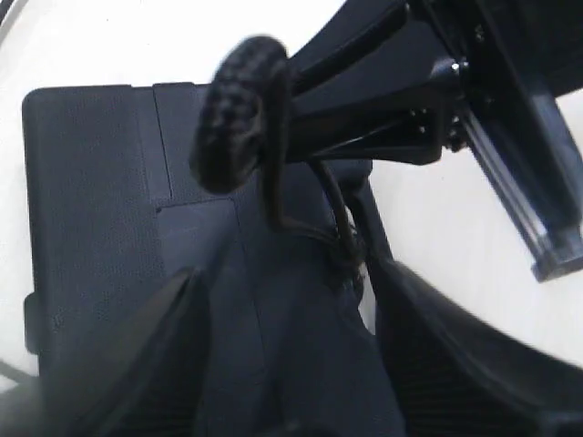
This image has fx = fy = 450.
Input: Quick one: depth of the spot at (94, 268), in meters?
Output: 0.234 m
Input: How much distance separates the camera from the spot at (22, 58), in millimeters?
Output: 315 mm
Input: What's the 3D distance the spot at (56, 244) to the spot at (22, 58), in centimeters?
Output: 16.2 cm
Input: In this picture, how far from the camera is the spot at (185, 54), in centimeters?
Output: 35.0 cm
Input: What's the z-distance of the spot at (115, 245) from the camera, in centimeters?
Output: 24.0 cm
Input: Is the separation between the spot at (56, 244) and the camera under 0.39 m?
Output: yes
